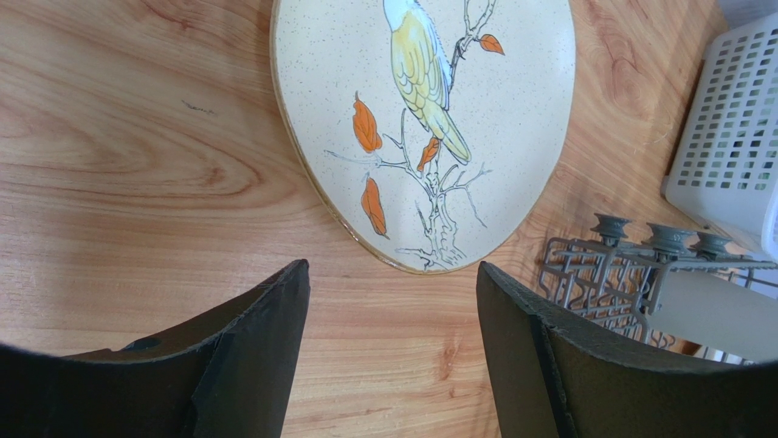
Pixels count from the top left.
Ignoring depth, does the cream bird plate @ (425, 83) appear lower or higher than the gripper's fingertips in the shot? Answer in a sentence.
In the shot, the cream bird plate @ (425, 83) appears higher than the gripper's fingertips.

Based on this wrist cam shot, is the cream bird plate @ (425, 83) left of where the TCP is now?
No

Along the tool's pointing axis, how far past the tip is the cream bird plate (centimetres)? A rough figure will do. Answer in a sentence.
I'd say 11 centimeters.

